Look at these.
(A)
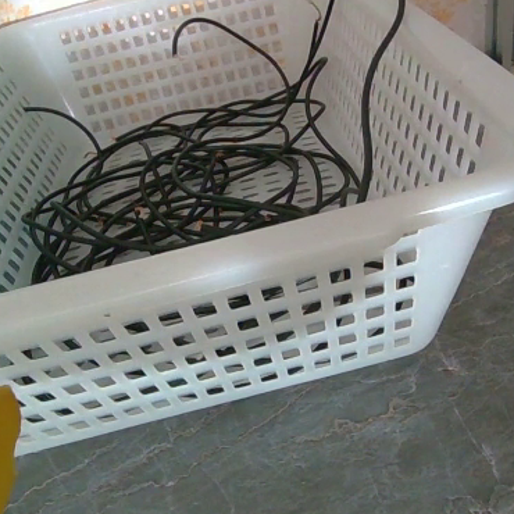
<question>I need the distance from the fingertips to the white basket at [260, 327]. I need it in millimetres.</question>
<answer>Approximately 79 millimeters</answer>
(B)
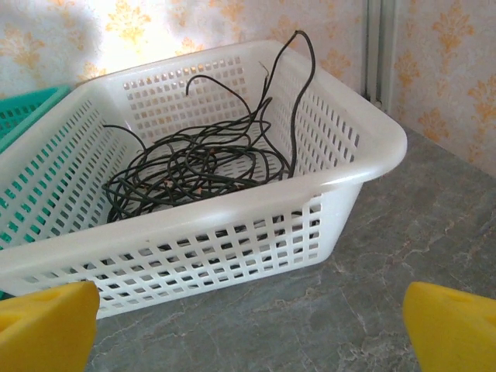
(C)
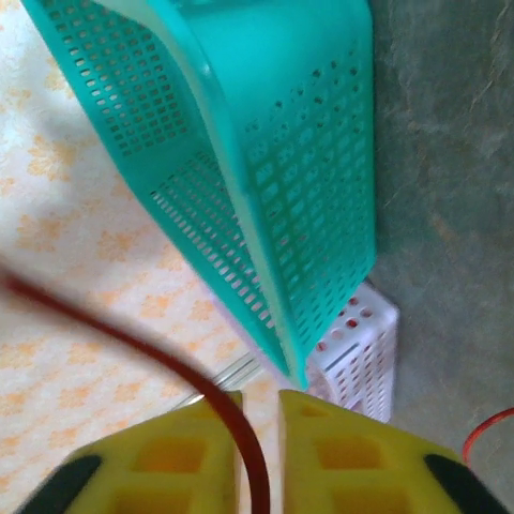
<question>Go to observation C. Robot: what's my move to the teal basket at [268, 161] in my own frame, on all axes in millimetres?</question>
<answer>2 millimeters to the right; 35 millimeters up; 88 millimeters forward</answer>
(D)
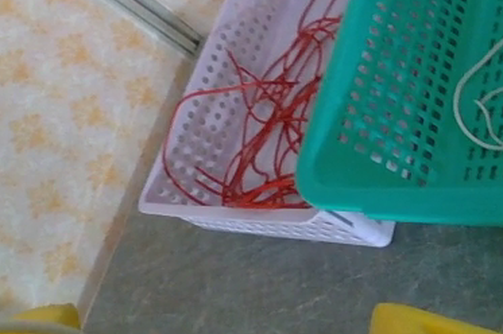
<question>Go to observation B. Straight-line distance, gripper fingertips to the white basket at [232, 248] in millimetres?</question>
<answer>Approximately 80 millimeters</answer>
